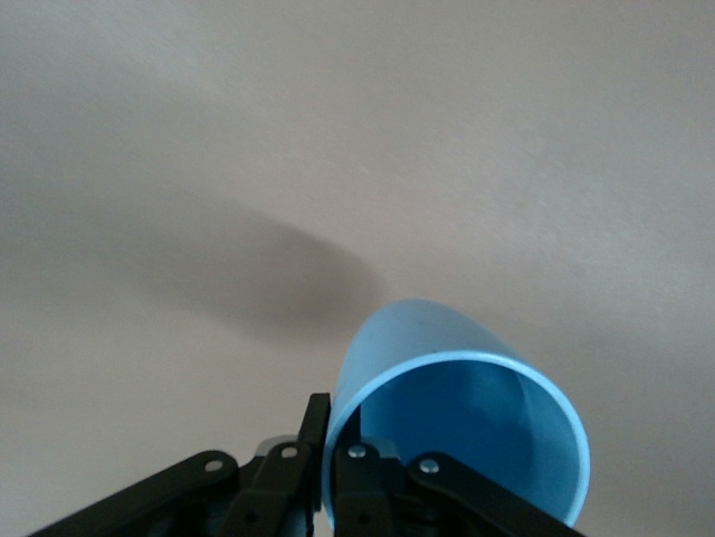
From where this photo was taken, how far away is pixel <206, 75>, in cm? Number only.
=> 24.7
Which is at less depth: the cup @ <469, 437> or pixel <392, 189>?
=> cup @ <469, 437>
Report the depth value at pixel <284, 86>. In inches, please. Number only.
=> 9.8
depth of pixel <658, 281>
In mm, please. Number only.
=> 287
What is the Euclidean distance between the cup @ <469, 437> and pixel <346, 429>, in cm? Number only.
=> 7.7
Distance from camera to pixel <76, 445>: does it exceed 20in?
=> No
